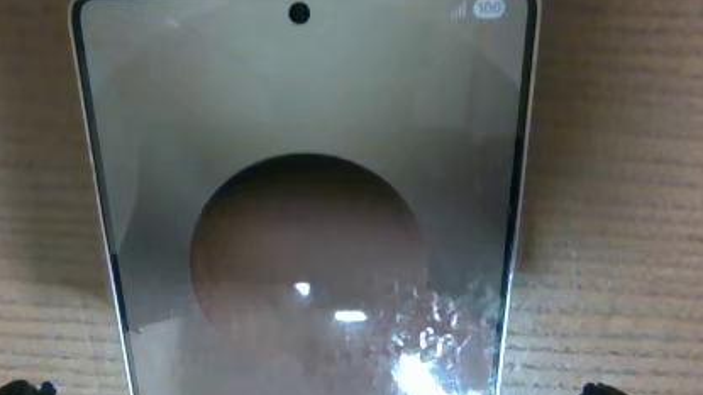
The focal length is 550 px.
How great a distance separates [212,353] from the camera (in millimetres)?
118

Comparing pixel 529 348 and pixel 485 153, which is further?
pixel 529 348

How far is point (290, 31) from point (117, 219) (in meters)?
0.050

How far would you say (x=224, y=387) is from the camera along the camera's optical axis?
121 millimetres

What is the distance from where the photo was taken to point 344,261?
110mm

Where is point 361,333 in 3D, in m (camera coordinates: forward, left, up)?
(0.115, -0.002, -0.029)

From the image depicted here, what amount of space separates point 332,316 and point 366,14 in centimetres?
5.9

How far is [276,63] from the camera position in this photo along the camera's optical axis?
0.323ft

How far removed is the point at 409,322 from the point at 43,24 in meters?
0.092

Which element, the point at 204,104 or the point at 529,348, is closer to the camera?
the point at 204,104

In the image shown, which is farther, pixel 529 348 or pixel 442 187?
pixel 529 348

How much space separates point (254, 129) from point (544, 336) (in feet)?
0.255

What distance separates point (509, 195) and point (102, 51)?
0.079m

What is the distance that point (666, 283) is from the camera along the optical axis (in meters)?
0.122

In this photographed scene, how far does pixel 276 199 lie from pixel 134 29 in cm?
4.0

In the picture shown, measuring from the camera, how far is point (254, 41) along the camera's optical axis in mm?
97

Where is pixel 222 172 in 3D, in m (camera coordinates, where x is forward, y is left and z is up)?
(0.104, 0.025, 0.005)

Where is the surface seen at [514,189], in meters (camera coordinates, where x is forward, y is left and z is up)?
(0.105, -0.030, 0.001)

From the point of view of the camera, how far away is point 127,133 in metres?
0.101

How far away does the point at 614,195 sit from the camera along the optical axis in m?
0.115

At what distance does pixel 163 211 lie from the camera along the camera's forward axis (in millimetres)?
107
